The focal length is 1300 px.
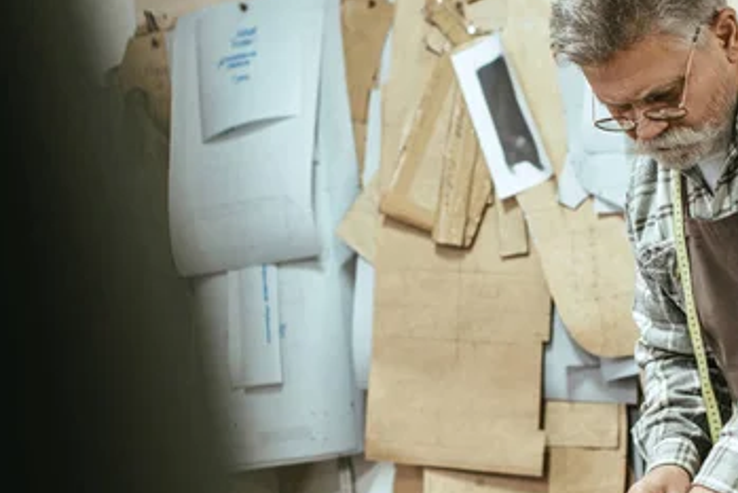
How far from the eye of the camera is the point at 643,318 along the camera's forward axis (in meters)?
1.60

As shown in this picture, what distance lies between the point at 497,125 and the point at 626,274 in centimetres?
40

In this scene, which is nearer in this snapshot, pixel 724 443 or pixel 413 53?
pixel 724 443

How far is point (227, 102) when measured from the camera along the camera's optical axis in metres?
2.94

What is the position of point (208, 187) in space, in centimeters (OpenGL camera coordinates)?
(-34, 13, -281)

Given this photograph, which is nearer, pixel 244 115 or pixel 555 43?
pixel 555 43

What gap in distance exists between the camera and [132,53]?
3.00m

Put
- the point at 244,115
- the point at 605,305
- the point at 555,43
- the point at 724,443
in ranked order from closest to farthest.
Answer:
the point at 724,443 → the point at 555,43 → the point at 605,305 → the point at 244,115

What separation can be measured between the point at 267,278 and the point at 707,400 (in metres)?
1.49

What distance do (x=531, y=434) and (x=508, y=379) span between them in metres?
0.12

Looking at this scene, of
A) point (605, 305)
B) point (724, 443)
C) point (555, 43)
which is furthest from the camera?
point (605, 305)

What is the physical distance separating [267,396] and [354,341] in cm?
24

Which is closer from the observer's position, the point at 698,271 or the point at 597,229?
the point at 698,271

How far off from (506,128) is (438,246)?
0.93ft

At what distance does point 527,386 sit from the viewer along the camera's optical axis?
2.58m

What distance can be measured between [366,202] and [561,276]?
1.59ft

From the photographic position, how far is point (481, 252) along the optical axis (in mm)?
2654

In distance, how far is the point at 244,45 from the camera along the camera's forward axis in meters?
2.95

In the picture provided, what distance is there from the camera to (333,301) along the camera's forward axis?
9.27ft

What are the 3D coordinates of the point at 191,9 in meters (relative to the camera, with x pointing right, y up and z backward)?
(-0.41, 0.55, -3.09)

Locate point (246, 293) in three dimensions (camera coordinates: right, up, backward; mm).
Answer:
(-269, -103, -2880)

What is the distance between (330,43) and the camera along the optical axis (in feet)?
9.43

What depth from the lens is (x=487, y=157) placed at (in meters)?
2.61
